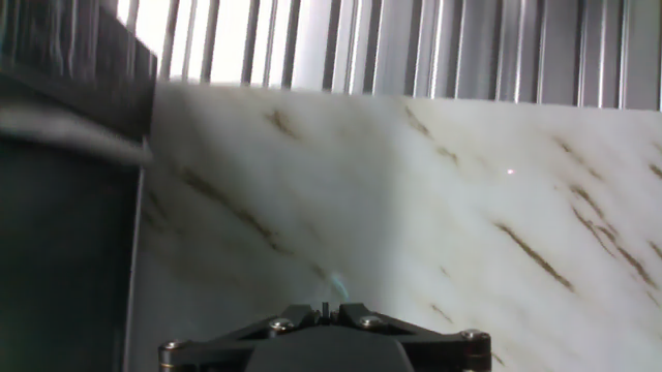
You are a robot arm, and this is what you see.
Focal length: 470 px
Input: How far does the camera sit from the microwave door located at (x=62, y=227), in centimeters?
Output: 30.5
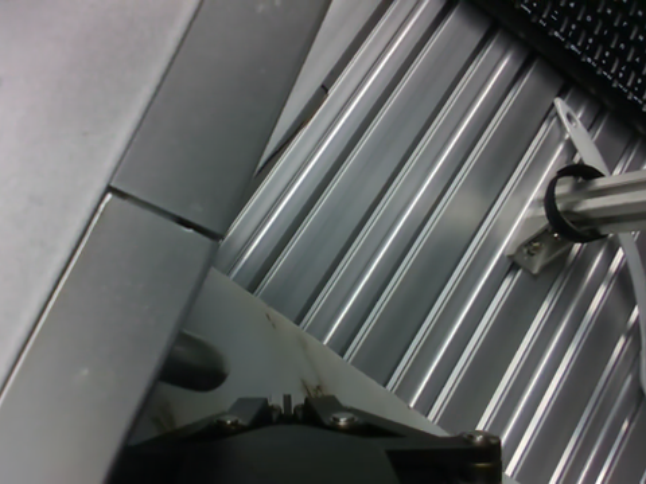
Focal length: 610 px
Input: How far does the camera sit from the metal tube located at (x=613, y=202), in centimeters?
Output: 42.1
